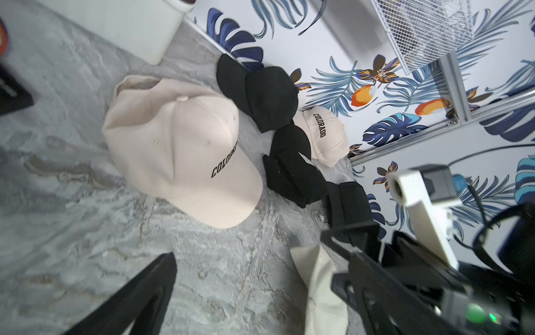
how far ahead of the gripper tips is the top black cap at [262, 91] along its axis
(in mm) Approx. 410 millimetres
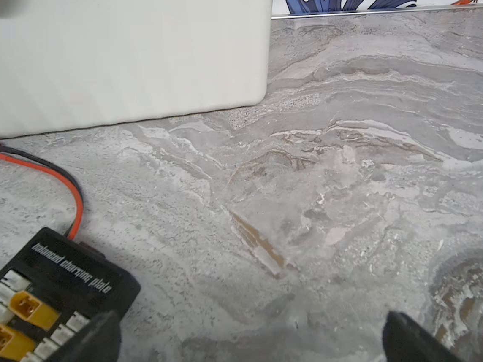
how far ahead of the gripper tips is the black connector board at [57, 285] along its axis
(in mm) Approx. 43 millimetres
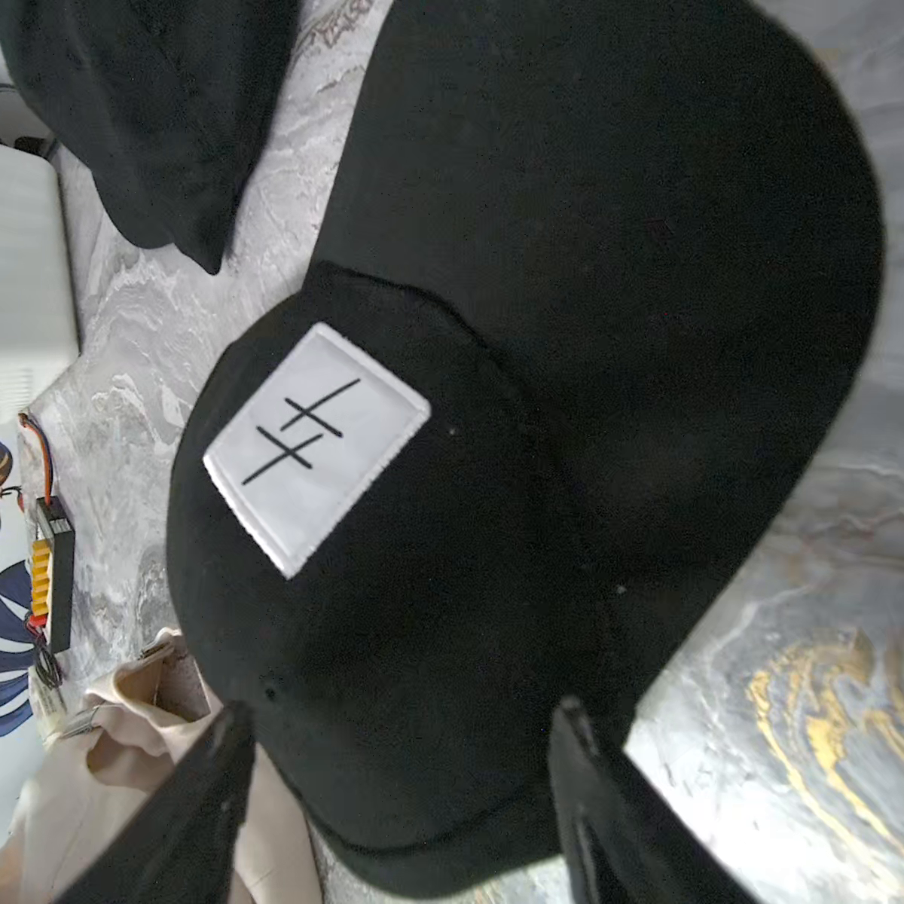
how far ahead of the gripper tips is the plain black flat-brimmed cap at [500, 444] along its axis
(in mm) Approx. 44 millimetres
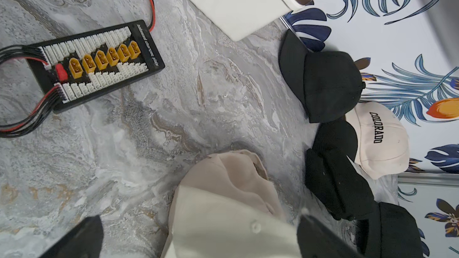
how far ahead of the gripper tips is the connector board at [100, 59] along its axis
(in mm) Approx. 178 millimetres
